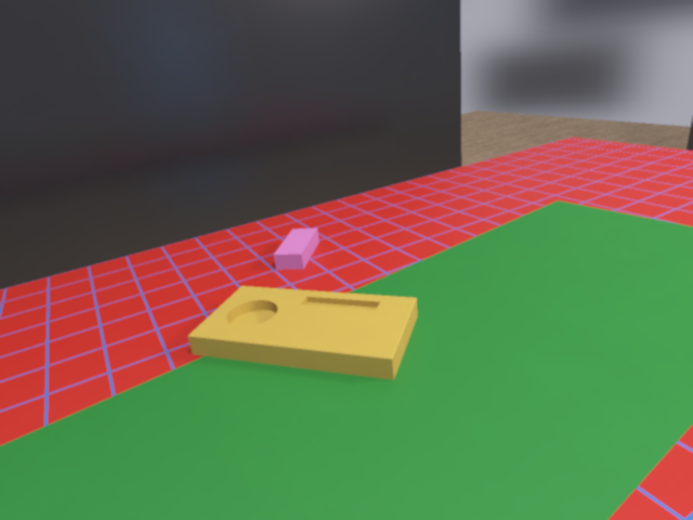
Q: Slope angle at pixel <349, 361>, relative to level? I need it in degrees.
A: 90°
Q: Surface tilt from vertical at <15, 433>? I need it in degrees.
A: 89°
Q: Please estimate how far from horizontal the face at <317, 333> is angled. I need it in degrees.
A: 0°
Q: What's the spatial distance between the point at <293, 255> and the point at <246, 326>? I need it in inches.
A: 4 inches
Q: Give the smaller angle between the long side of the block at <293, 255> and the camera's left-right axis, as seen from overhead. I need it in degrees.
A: 80°
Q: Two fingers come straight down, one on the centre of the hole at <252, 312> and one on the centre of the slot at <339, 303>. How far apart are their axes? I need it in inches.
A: 2 inches
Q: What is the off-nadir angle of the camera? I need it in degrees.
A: 66°
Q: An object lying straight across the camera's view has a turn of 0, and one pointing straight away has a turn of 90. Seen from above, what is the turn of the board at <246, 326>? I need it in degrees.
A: 19°
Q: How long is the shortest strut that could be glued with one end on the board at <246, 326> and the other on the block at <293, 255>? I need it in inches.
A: 2 inches
